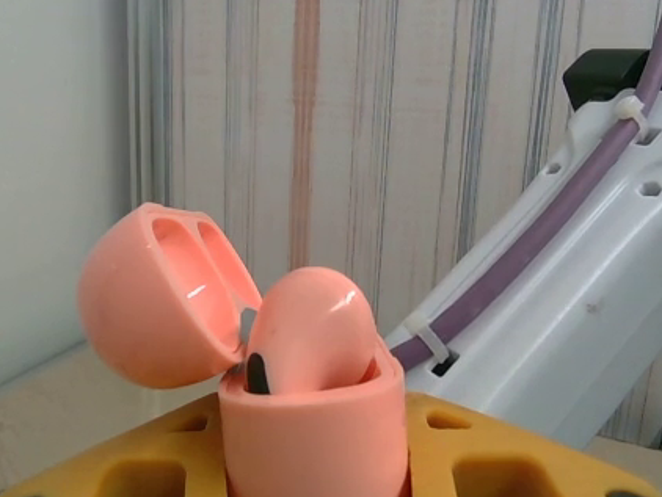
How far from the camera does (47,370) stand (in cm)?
76.5

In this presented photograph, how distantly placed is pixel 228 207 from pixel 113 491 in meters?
0.834

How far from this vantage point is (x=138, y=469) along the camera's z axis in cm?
7.2

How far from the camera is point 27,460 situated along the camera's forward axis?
59.8 centimetres

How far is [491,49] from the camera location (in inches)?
27.64

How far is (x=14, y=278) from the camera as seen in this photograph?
31.87 inches

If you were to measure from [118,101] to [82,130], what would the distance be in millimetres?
86

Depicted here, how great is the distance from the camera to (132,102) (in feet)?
2.908

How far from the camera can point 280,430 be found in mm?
62

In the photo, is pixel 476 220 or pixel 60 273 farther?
pixel 60 273

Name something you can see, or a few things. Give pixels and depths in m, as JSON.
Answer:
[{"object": "charging case", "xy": [317, 463], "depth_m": 0.063}, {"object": "lid", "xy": [151, 300], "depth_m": 0.073}]

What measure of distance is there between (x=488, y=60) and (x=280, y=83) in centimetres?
27.5

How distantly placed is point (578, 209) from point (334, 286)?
13.8 centimetres

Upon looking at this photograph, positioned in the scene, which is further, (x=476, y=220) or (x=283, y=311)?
(x=476, y=220)

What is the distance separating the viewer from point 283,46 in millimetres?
797

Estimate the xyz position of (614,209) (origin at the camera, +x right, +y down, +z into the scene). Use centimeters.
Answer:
(8.4, -1.2, 18.4)

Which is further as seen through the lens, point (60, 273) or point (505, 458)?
point (60, 273)

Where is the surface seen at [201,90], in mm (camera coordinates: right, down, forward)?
(-186, -228, 859)
